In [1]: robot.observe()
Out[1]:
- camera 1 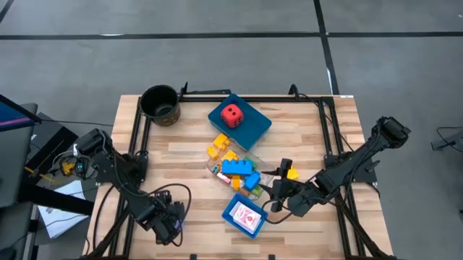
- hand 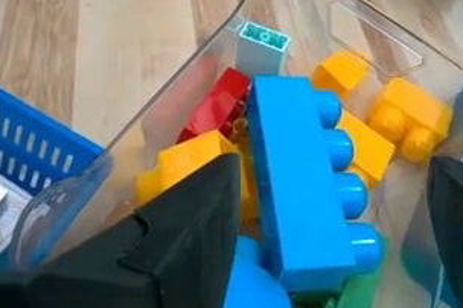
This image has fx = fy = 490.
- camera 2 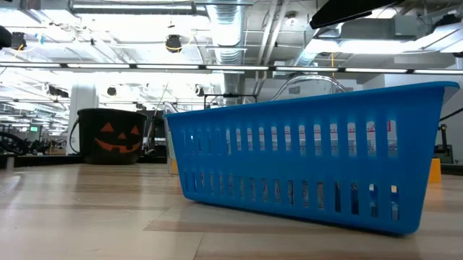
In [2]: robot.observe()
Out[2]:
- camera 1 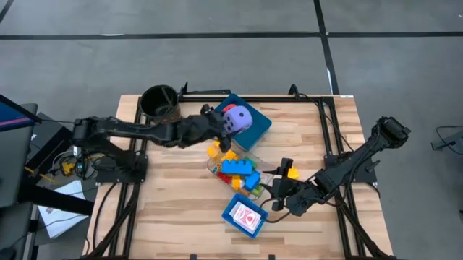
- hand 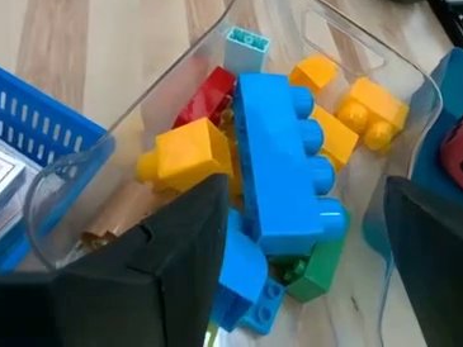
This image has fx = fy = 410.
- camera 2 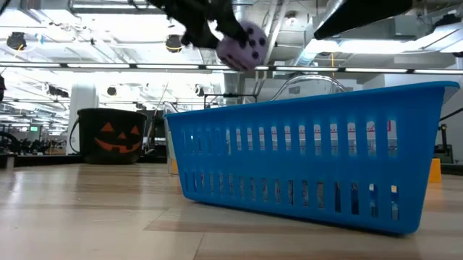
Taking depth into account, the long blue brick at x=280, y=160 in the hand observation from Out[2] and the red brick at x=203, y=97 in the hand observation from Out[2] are 7.8cm apart.
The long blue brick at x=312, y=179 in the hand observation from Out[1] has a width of 5.9cm.
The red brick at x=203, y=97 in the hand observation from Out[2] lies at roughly 30.0cm from the camera.
